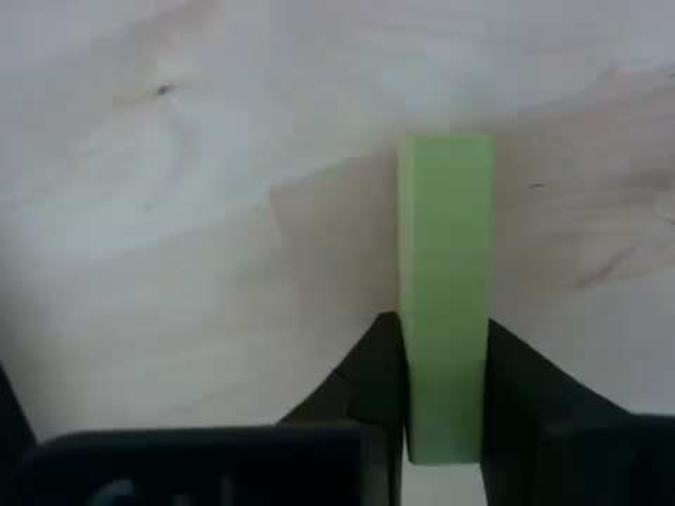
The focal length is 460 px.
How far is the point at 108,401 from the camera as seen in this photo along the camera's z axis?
13.2 cm

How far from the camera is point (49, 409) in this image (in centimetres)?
13.6

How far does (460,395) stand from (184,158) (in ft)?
0.275

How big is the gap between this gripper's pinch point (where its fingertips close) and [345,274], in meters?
0.025

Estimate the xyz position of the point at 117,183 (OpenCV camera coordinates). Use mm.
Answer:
(-54, -17, 119)

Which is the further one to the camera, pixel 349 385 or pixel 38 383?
pixel 38 383

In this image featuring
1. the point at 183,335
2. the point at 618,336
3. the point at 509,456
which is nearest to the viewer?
the point at 509,456

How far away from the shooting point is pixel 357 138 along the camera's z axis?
0.106 metres

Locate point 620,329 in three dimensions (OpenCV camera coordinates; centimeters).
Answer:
(6.8, 1.8, 10.1)

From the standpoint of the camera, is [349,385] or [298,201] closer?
[349,385]

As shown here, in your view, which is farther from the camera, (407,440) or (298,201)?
(298,201)

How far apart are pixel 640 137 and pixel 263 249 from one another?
91 mm

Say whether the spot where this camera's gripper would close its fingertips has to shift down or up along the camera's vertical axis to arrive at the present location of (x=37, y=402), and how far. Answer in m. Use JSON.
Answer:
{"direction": "down", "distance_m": 0.022}

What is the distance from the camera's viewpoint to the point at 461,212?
76mm

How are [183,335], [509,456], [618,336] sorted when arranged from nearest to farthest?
1. [509,456]
2. [618,336]
3. [183,335]

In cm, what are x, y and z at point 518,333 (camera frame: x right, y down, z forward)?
(4.4, 2.0, 10.7)

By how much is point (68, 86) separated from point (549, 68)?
113 millimetres

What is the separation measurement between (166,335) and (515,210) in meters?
0.094

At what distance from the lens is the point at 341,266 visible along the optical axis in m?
0.112

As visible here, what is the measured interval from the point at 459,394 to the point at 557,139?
0.060m

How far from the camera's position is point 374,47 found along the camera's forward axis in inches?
3.99

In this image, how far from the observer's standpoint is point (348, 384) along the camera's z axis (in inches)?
2.79

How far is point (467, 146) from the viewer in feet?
0.246

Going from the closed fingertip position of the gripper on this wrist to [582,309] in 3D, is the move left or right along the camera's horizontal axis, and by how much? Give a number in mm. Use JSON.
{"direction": "right", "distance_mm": 36}

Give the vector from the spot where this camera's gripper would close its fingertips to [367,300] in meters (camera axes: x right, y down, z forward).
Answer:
(-0.014, -0.009, 0.005)

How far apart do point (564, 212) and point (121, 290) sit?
0.112 metres

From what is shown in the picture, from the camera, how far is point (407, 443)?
0.085 metres
